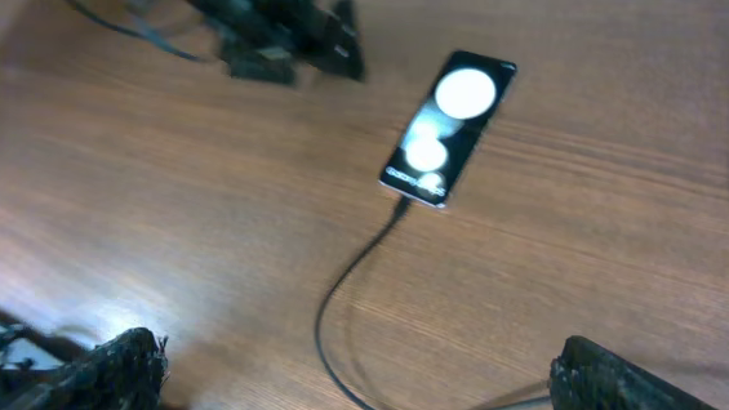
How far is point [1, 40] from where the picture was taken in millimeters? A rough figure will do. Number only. 726
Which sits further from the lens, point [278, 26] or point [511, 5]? point [511, 5]
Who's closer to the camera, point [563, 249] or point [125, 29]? point [563, 249]
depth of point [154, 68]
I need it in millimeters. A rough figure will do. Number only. 574
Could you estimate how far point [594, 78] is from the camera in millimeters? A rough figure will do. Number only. 386
